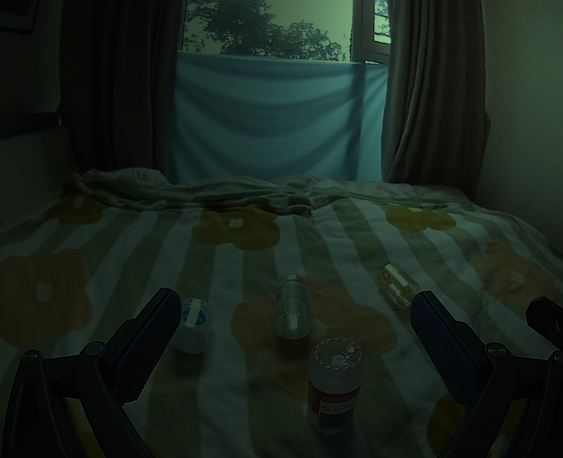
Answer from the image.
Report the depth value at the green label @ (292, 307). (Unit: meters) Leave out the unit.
0.414
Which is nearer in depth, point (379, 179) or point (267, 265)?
point (267, 265)
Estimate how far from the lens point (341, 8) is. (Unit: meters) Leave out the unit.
1.046
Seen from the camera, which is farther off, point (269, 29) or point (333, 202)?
point (269, 29)
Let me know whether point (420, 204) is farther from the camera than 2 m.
Nope.
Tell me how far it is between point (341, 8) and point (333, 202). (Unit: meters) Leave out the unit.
1.073
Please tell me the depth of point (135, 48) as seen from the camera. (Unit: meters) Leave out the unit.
0.795
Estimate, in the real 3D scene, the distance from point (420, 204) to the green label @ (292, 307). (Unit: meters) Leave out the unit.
0.718
